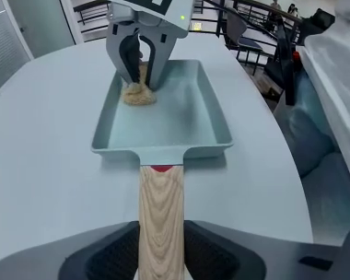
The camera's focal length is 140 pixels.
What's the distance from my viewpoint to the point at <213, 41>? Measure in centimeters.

39.2

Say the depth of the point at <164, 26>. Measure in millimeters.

142

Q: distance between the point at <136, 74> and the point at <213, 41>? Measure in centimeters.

32.7

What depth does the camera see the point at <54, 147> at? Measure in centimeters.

16.0

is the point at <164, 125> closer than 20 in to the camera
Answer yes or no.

Yes.

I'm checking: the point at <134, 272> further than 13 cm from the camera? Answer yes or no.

No.

